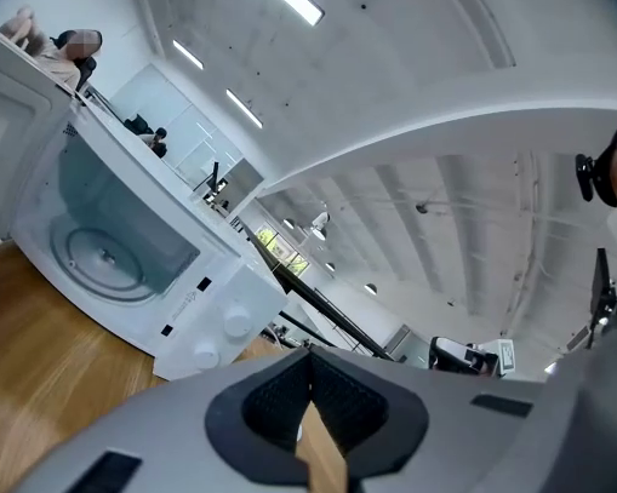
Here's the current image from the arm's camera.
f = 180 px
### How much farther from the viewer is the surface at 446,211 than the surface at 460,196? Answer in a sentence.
The gap is 0.39 metres.

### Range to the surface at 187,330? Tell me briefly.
About 0.22 metres.

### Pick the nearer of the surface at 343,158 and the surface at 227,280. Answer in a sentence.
That would be the surface at 227,280.

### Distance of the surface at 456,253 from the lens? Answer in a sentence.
I'd say 3.54 metres.

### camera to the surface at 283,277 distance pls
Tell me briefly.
Approximately 1.06 metres.

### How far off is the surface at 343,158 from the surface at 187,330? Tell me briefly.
About 1.89 metres apart.

